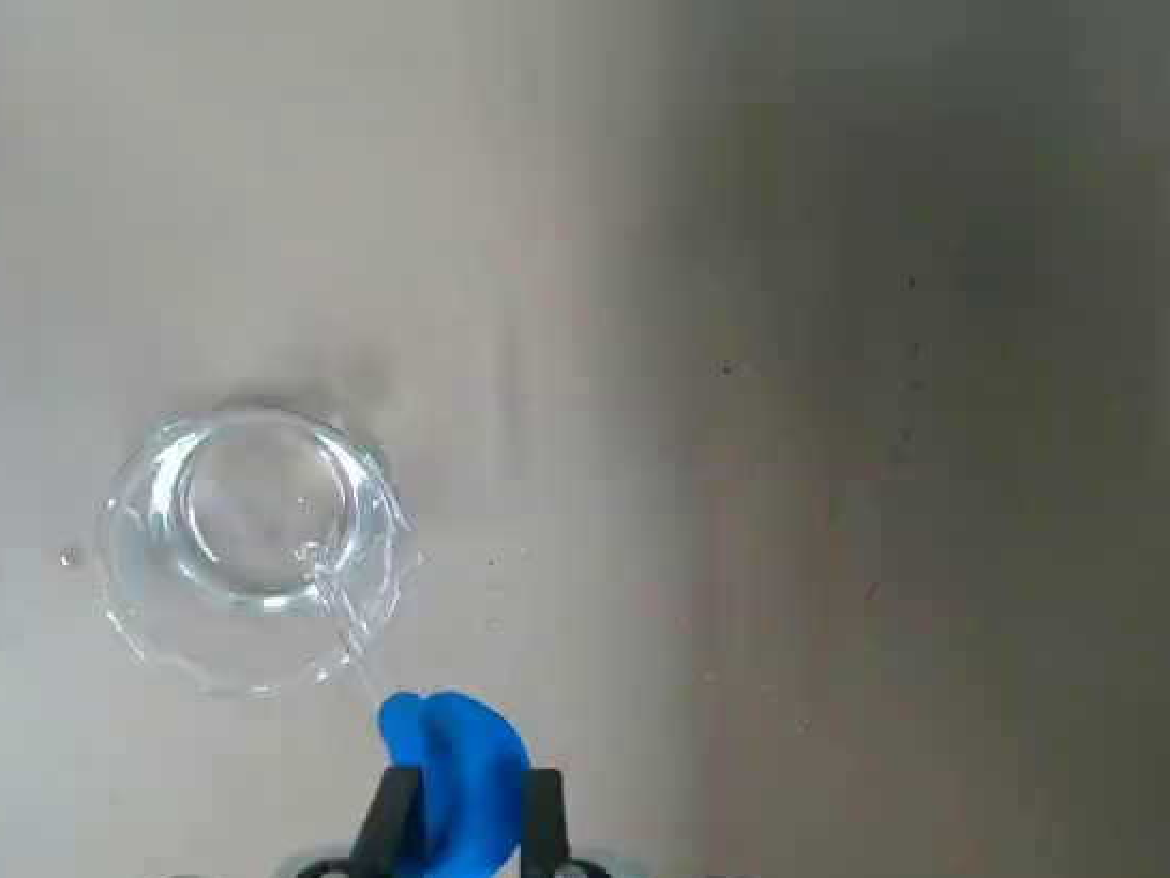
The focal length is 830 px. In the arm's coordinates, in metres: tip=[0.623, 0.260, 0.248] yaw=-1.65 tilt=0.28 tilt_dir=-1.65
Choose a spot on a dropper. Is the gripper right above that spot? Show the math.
Dropper: pixel (350, 622)
Spot straight below the gripper: (478, 808)
Gap right in the image ~ -0.006 m
Gap up in the image ~ -0.021 m, after correcting for the viewing angle (in raw pixels, the point is above the landing spot)
Image right, in the arm's axes = (cos(yaw), sin(yaw)) = (cos(-1.65), sin(-1.65)) = (-0.079, -0.997)
Image up, in the arm's axes = (-sin(yaw), cos(yaw)) = (0.997, -0.079)
Move = gap right * image right + gap up * image up = -0.006 * (-0.079, -0.997) + (-0.021) * (0.997, -0.079) = (-0.020, 0.008) m
New position = tip + move = (0.623, 0.260) + (-0.020, 0.008) = (0.603, 0.268) m
Length of the move = sqrt((-0.020)**2 + 0.008**2) = 0.022 m
Lined up (within 0.02 m)? 0.022 >= 0.02, so no
